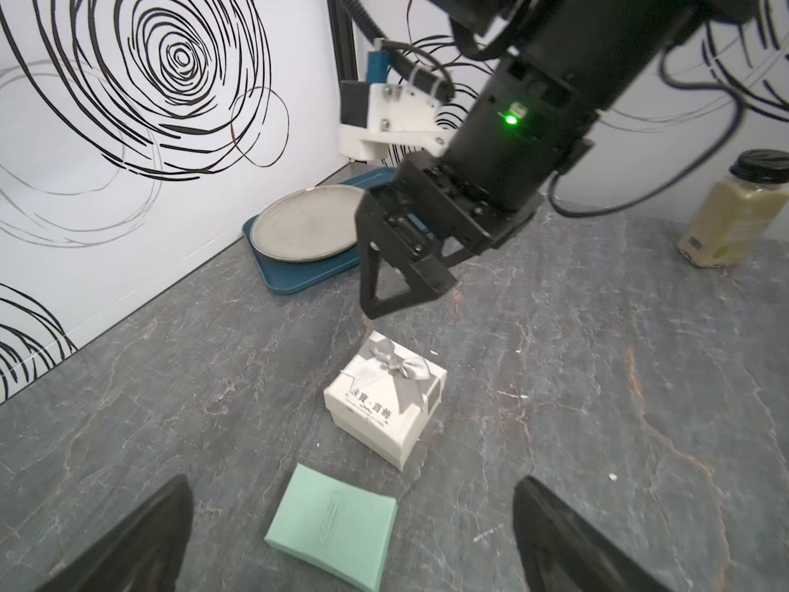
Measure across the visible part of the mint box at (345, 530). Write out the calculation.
Physical size ≈ 8.1 cm
Edge pixels: (280, 501), (387, 549)
Apparent size = √((387 − 280)² + (549 − 501)²) = 117 px
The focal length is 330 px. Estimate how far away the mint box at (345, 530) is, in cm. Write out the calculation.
Distance = focal length × physical size ÷ apparent size = 330 × 8.1 ÷ 117 = 22.8 cm
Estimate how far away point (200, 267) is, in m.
0.552
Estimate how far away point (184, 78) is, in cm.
46.5
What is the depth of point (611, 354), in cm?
31.6
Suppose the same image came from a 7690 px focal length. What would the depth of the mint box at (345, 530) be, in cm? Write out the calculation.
Distance = focal length × physical size ÷ apparent size = 7690 × 8.1 ÷ 117 = 532.4 cm
